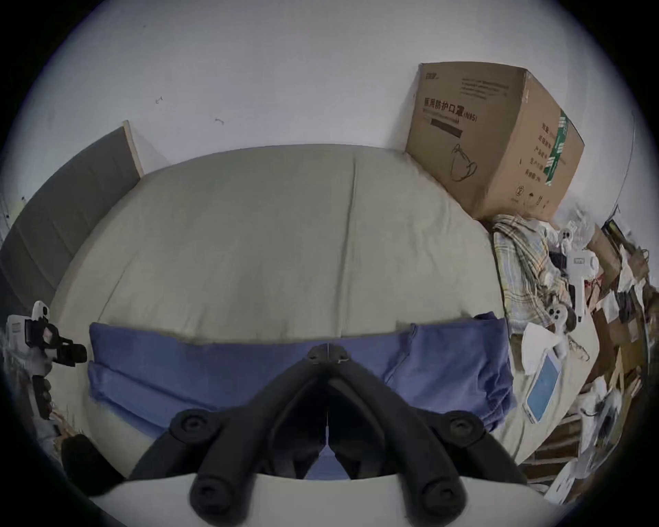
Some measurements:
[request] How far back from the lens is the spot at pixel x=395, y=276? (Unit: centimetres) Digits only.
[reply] 31
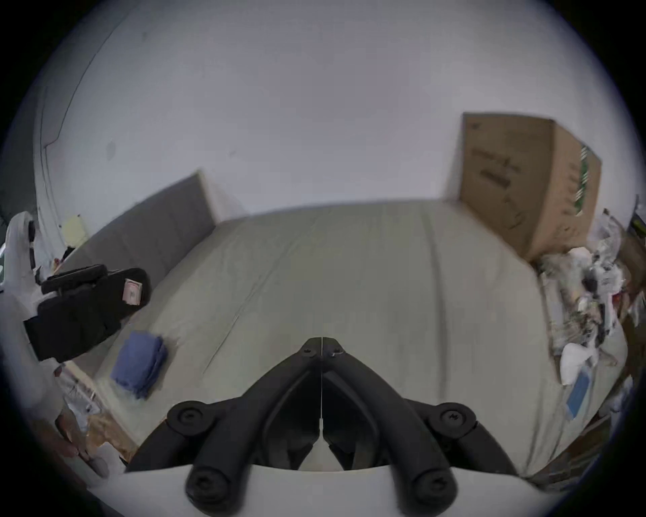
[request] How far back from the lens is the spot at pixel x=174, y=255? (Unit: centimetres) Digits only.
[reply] 78
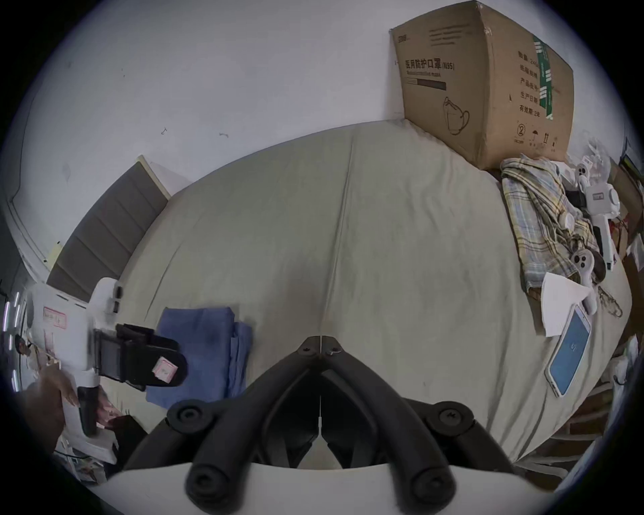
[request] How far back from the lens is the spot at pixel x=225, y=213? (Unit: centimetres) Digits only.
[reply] 51
